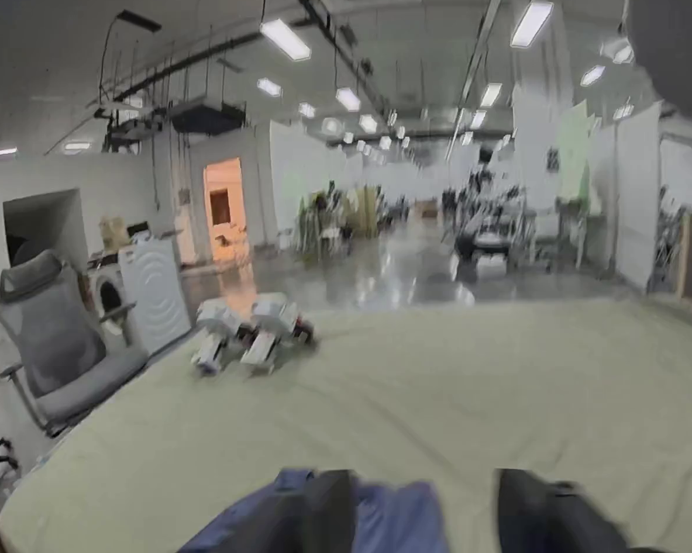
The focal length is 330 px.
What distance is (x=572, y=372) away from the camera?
0.578 metres

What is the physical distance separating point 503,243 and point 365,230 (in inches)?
164.81

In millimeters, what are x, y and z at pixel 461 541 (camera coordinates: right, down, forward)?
(119, 304, 280)

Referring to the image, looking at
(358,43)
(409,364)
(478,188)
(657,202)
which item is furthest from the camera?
(358,43)

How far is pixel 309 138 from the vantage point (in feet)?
24.729

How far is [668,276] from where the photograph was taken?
2658mm

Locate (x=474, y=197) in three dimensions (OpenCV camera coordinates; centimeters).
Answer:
(162.3, -107.6, 406.9)

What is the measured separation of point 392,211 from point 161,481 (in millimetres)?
7462

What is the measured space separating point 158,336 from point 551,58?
23.978ft

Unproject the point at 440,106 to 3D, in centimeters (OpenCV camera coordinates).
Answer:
(196.6, -402.7, 694.7)

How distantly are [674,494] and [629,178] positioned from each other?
3420 millimetres

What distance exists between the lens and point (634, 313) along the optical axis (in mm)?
814

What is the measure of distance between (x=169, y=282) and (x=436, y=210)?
6096 millimetres

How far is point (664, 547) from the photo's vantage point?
15.6cm

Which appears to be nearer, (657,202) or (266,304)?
(266,304)

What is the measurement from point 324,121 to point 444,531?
8.231 meters

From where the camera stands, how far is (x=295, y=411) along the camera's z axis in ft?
2.057

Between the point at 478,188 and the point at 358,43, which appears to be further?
the point at 358,43

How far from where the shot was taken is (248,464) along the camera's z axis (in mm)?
489

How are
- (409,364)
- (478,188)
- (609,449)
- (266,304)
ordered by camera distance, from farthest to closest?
(478,188)
(266,304)
(409,364)
(609,449)

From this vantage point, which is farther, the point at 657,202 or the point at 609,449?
the point at 657,202

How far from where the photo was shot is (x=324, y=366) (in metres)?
0.803

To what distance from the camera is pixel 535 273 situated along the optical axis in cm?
338.9
